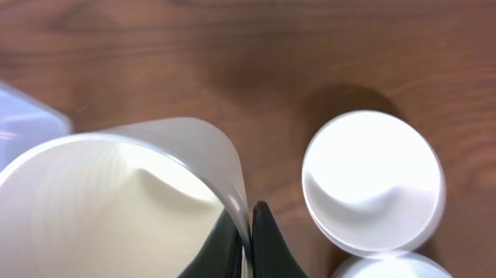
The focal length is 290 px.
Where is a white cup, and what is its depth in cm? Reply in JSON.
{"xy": [373, 186], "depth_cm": 28.6}
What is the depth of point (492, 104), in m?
0.302
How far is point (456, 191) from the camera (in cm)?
28.6
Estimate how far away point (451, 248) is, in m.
0.276
